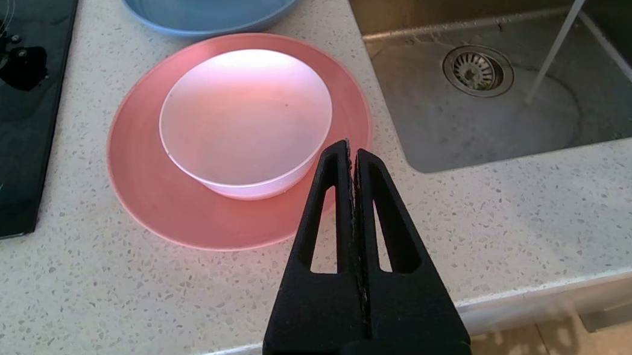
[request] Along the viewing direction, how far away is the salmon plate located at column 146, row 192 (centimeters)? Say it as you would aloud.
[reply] Twenty-nine centimetres.
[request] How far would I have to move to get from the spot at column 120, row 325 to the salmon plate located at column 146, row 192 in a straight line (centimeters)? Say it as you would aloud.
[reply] Nine centimetres.
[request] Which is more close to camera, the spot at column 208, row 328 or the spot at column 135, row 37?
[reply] The spot at column 208, row 328.
